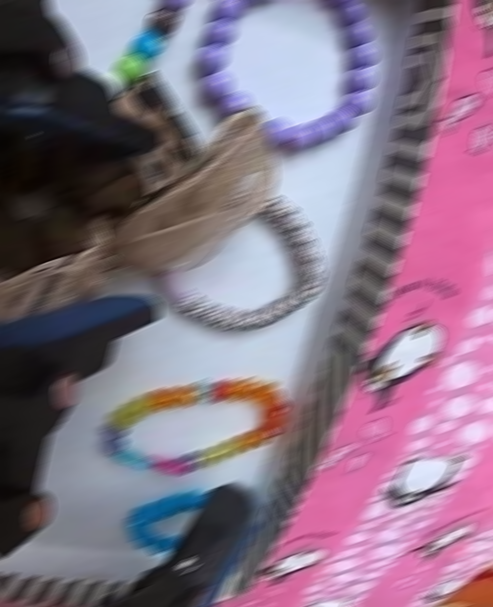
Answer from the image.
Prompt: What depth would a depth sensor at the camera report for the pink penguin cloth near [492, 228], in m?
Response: about 0.194 metres

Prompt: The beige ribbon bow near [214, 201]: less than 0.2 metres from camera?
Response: yep

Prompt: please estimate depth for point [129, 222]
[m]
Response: about 0.111 metres

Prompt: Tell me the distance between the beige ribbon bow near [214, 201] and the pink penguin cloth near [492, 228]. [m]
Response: about 0.158 metres

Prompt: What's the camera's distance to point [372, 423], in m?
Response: about 0.230 metres

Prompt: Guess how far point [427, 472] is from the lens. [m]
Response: about 0.263 metres

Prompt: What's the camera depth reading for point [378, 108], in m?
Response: about 0.143 metres

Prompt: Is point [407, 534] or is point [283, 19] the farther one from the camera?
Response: point [407, 534]

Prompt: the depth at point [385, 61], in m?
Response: about 0.136 metres

